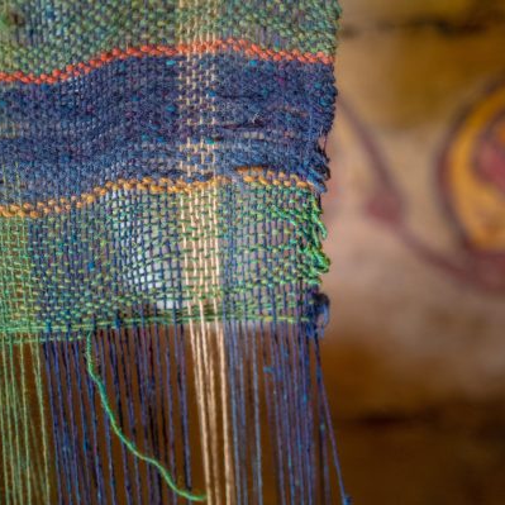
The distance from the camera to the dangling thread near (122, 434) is 368 mm.
